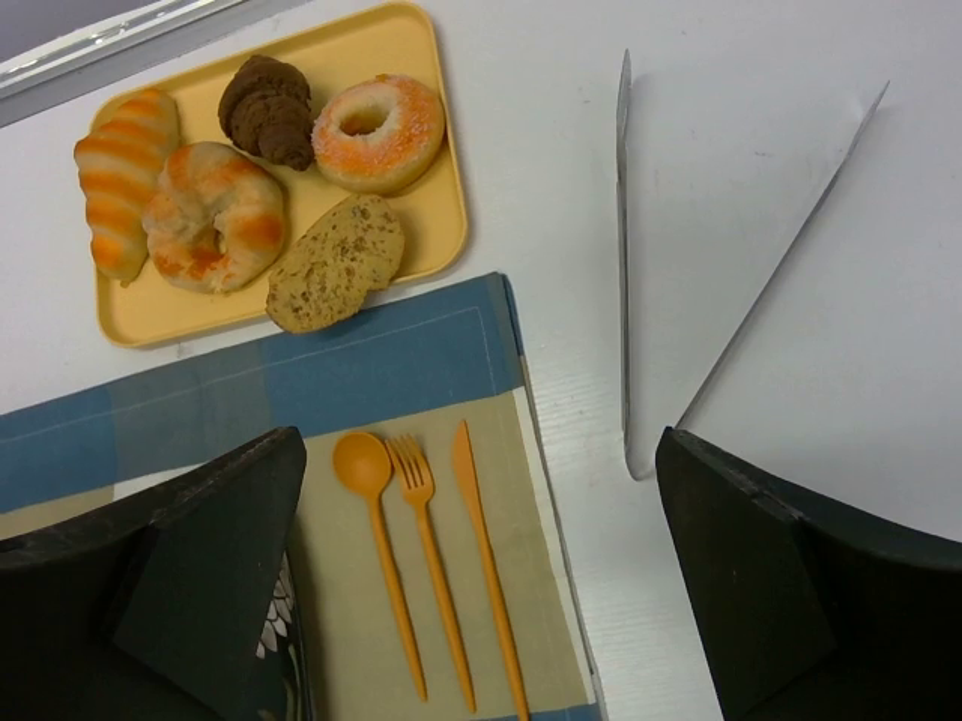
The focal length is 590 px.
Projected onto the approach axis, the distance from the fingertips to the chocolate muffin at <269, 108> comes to 31.6 centimeters.
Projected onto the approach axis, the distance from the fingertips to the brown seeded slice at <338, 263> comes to 22.4 centimeters.
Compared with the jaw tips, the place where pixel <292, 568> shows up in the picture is lower.
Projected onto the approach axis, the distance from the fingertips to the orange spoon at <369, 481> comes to 11.6 centimeters.
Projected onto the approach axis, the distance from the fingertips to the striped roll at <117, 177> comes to 30.5 centimeters.
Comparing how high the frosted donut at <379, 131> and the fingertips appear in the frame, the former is higher.
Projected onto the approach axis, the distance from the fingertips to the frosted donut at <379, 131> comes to 29.9 centimeters.
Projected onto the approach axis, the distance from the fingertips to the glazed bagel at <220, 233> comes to 28.7 centimeters.
